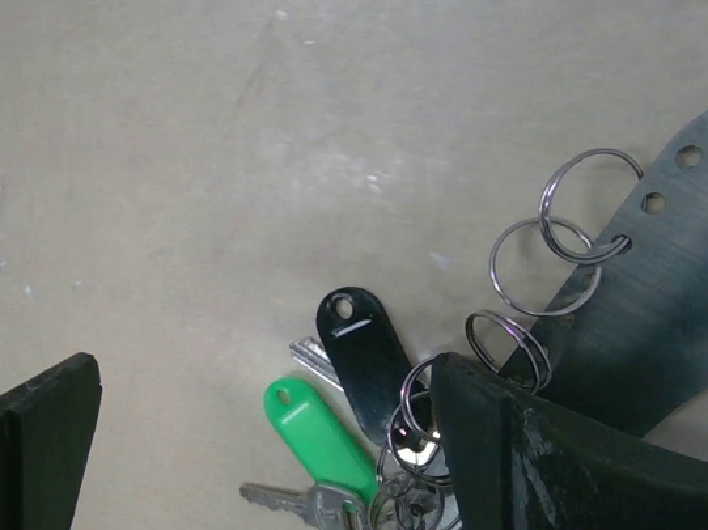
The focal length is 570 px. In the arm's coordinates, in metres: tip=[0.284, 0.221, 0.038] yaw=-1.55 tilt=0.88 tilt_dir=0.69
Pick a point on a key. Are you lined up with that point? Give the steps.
Key: pixel (321, 505)
Where the gripper would land if lowered vertically: (315, 342)
Error right in the picture ~ 0.002 m
Error up in the picture ~ -0.054 m
Picture right, in the arm's axes = (cos(yaw), sin(yaw)) = (cos(-1.55), sin(-1.55)) = (0.021, -1.000)
Picture up, in the arm's axes = (-sin(yaw), cos(yaw)) = (1.000, 0.021)
Move = error right * picture right + error up * picture up = 0.002 * (0.021, -1.000) + (-0.054) * (1.000, 0.021) = (-0.054, -0.003) m
New position = tip + move = (0.284, 0.221) + (-0.054, -0.003) = (0.230, 0.218) m
Distance to move = sqrt((-0.054)**2 + (-0.003)**2) = 0.054 m
Lined up (within 0.02 m)? 0.054 >= 0.02, so no
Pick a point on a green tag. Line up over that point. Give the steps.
Green tag: pixel (329, 453)
Where the gripper would land if lowered vertically: (315, 342)
Error right in the picture ~ 0.005 m
Error up in the picture ~ -0.034 m
Picture right, in the arm's axes = (cos(yaw), sin(yaw)) = (cos(-1.55), sin(-1.55)) = (0.021, -1.000)
Picture up, in the arm's axes = (-sin(yaw), cos(yaw)) = (1.000, 0.021)
Move = error right * picture right + error up * picture up = 0.005 * (0.021, -1.000) + (-0.034) * (1.000, 0.021) = (-0.034, -0.006) m
New position = tip + move = (0.284, 0.221) + (-0.034, -0.006) = (0.250, 0.215) m
Distance to move = sqrt((-0.034)**2 + (-0.006)**2) = 0.035 m
Lined up to begin with (within 0.02 m)? 0.035 >= 0.02, so no
